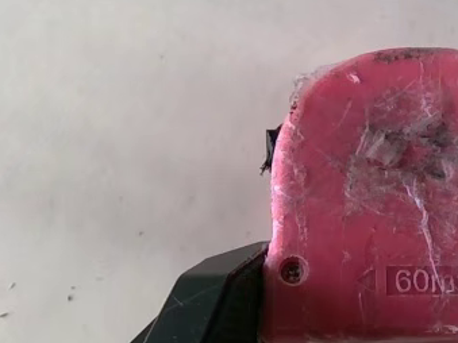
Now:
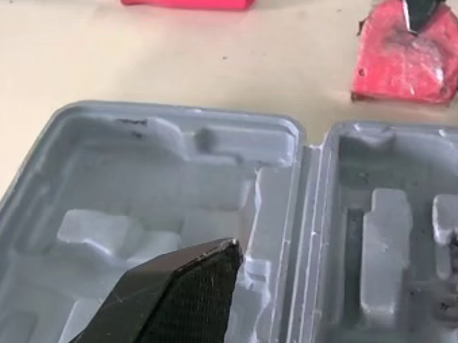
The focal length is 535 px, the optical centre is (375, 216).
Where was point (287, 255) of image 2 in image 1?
out of view
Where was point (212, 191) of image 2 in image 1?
out of view
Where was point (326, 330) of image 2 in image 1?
out of view
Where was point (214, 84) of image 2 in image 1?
out of view
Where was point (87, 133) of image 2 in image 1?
out of view
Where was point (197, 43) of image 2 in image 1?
out of view
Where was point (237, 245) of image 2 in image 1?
on the gripper
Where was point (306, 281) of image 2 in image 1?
out of view
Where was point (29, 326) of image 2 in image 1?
out of view
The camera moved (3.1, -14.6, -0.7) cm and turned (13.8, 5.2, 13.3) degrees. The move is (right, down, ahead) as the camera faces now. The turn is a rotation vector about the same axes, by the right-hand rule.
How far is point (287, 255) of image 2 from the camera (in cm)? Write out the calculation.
Same point in image 1: out of view, so can't triangulate
Estimated depth ≈ 21.4 cm
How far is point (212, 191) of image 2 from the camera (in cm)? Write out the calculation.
Same point in image 1: out of view, so can't triangulate
Estimated depth ≈ 24.8 cm
